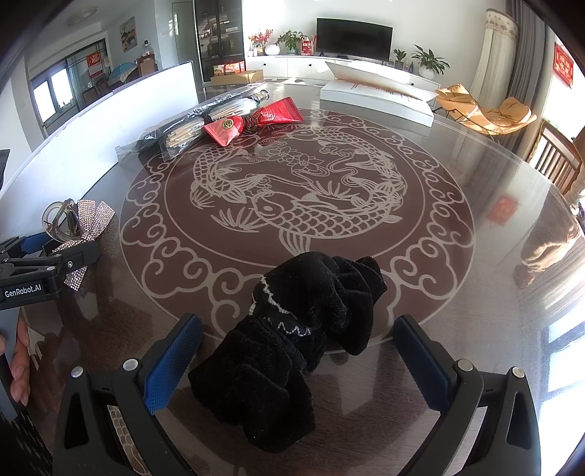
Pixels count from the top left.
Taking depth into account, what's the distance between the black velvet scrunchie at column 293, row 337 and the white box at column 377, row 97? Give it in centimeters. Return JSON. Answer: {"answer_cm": 41.4}
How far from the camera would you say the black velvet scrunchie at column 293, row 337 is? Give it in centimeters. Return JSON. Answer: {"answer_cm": 9.0}
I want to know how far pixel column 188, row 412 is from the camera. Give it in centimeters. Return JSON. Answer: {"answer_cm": 9.0}
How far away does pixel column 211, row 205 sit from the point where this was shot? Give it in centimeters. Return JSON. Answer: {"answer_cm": 18.1}
